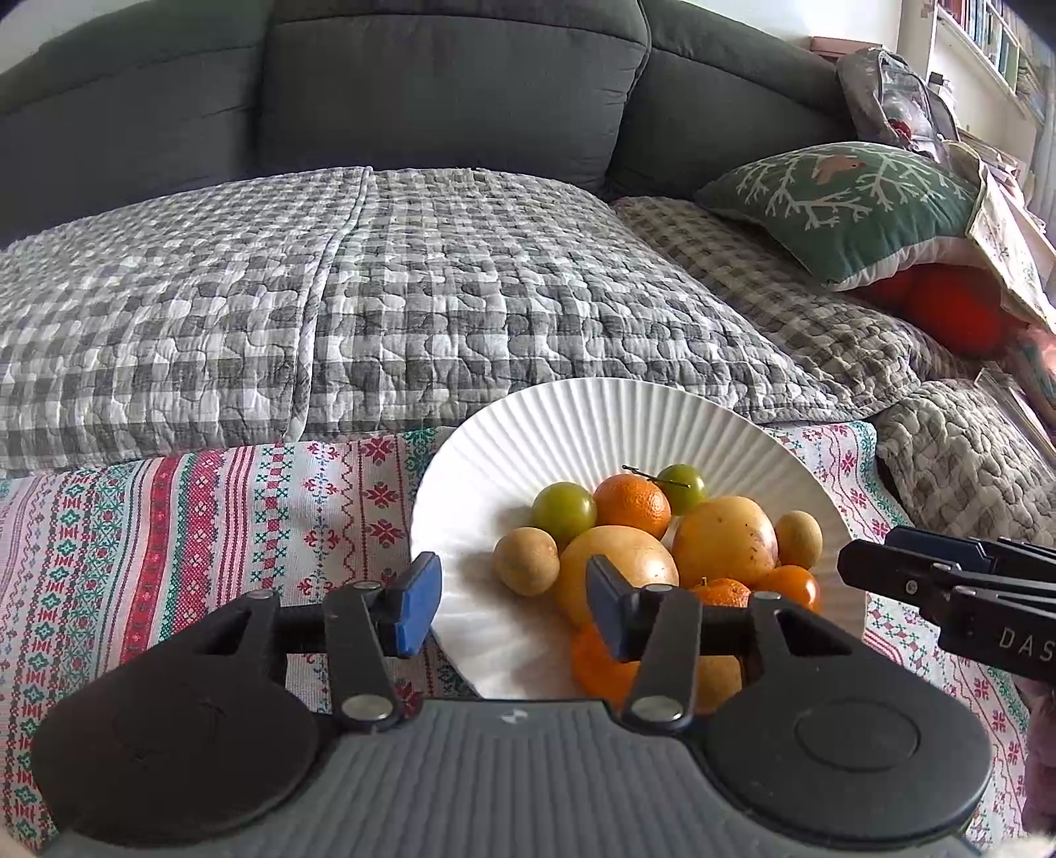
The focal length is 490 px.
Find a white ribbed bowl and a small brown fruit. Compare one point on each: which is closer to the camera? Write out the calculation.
White ribbed bowl: at (614, 423), depth ≈ 26.8 cm
Small brown fruit: at (527, 561), depth ≈ 18.9 cm
Depths: 18.9 < 26.8
Closer: small brown fruit
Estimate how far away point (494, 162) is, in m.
0.624
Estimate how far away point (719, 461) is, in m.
0.259
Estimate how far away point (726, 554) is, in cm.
19.3
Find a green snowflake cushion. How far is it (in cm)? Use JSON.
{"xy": [852, 205], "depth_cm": 36.7}
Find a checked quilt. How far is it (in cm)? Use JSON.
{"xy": [396, 284], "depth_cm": 30.1}
